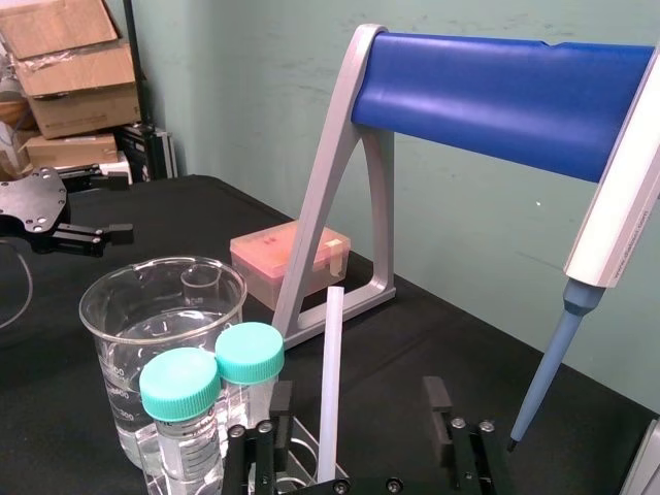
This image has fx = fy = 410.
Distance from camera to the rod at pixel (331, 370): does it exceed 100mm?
yes
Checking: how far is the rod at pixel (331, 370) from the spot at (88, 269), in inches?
~17.4in
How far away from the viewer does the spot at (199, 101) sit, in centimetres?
Close to 141.5cm.
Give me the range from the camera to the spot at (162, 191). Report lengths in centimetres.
It's 73.0cm away.
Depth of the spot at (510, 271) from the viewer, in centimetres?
It's 69.3cm away.
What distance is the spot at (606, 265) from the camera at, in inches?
7.3in from the camera.
